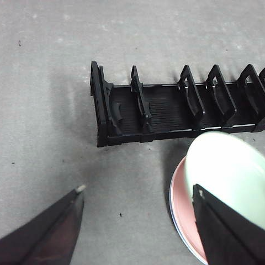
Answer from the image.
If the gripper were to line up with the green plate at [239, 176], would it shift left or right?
Right!
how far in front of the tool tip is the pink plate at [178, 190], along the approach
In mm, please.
233mm.
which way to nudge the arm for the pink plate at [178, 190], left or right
Right, as far as I can tell.
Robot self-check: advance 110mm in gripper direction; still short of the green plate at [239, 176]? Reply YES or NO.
YES
